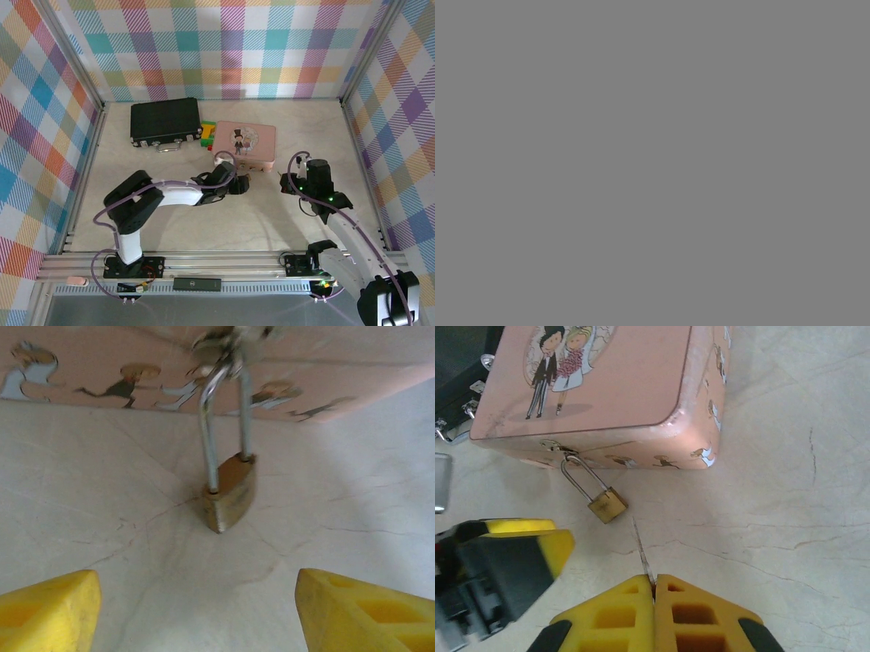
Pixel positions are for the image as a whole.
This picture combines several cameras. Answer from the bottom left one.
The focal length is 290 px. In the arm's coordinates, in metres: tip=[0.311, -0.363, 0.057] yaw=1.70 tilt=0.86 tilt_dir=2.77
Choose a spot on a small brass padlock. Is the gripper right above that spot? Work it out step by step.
Small brass padlock: at (229, 496)
Where the gripper would land: (159, 579)
Offset right in the picture ~ 0.019 m
Offset up in the picture ~ 0.033 m
Picture right, in the arm's axes = (cos(yaw), sin(yaw)) = (cos(1.70), sin(1.70)) = (-0.129, 0.992)
Picture up, in the arm's axes = (-sin(yaw), cos(yaw)) = (-0.992, -0.129)
Move = offset right * picture right + offset up * picture up = 0.019 * (-0.129, 0.992) + 0.033 * (-0.992, -0.129) = (-0.035, 0.015) m
New position = tip + move = (0.311, -0.363) + (-0.035, 0.015) = (0.276, -0.348) m
Length of the move = sqrt((-0.035)**2 + 0.015**2) = 0.038 m
Lined up (within 0.02 m)? 0.038 >= 0.02, so no
